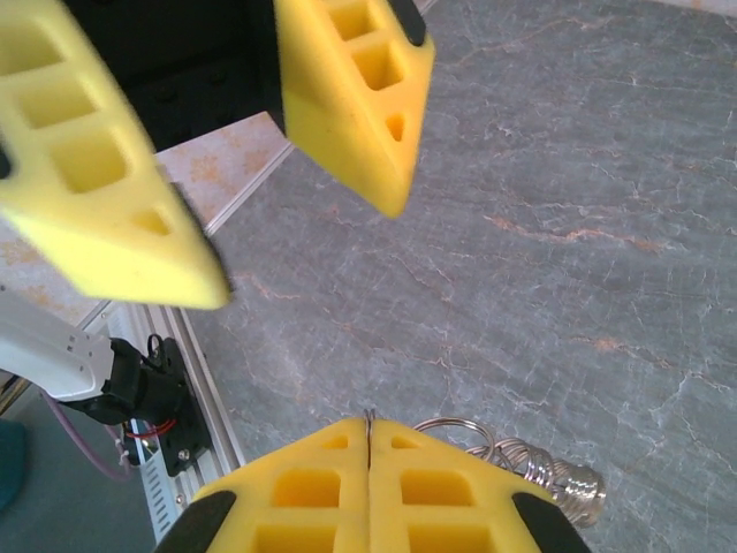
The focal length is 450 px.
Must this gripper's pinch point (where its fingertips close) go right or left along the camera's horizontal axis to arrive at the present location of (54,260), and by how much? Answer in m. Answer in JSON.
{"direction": "left", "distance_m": 0.058}

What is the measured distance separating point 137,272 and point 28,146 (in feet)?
0.084

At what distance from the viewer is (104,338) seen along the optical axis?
0.508 m

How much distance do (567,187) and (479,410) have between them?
0.805ft

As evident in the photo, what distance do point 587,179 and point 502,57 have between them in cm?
23.5

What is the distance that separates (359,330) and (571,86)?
372 mm

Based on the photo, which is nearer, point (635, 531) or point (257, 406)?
point (635, 531)

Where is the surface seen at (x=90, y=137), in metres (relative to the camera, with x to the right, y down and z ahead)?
(-0.048, -0.023, 0.076)

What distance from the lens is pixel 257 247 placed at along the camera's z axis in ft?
2.195

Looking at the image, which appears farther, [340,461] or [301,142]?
[301,142]

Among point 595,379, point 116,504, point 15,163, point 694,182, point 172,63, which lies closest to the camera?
point 15,163

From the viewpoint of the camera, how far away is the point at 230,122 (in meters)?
0.151

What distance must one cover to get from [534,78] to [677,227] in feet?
0.848

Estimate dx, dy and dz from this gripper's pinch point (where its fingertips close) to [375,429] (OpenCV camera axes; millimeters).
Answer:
(0, -6, -9)

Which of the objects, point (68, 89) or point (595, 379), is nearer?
point (68, 89)

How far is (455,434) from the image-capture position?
1.360 feet

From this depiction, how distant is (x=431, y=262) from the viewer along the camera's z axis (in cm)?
50.7

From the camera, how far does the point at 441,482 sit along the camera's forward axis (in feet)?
0.233

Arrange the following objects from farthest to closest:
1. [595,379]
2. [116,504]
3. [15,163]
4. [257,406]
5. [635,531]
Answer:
[116,504] → [257,406] → [595,379] → [635,531] → [15,163]

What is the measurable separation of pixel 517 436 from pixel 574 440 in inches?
1.78

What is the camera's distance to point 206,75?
13.3 cm

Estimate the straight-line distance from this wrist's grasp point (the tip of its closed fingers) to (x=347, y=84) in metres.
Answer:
0.076

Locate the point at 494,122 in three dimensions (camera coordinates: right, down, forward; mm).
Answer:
(149, -183, 549)

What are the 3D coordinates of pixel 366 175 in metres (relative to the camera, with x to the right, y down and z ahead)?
(-0.002, -0.023, 0.107)

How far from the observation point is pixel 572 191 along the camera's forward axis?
46.1 cm

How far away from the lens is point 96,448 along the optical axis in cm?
65.9

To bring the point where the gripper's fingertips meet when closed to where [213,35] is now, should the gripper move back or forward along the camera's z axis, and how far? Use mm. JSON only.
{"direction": "forward", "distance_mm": 35}
